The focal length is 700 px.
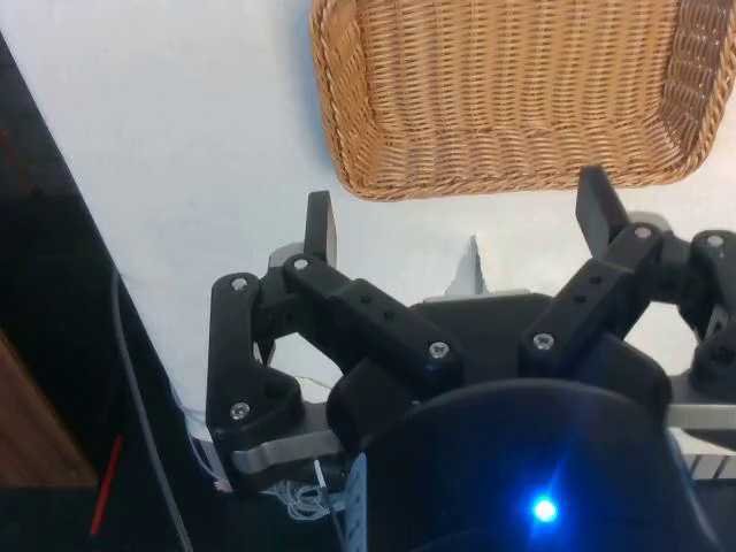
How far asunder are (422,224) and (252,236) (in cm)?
17.2

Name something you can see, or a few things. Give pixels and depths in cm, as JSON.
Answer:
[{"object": "wicker basket", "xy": [506, 92], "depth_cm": 56.8}]

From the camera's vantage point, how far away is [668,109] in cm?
57.1

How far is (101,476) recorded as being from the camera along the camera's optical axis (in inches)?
45.87

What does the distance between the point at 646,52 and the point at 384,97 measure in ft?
0.672

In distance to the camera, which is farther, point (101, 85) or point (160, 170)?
point (160, 170)

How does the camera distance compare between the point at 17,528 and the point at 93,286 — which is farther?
the point at 93,286

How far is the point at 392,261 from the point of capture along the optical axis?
724 millimetres

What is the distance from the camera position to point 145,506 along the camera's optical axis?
3.818 feet

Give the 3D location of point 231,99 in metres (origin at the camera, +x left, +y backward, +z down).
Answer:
(0.117, -0.593, -0.160)

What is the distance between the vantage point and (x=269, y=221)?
689 mm

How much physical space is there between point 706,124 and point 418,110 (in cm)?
22.1

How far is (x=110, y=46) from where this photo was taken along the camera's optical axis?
0.561 m

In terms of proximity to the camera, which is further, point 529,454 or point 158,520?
point 158,520

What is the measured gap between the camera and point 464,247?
0.708 meters

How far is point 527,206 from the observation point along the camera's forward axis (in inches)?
26.31

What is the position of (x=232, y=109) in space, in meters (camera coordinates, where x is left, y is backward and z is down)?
(0.118, -0.599, -0.153)

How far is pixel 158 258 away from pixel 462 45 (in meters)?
0.380
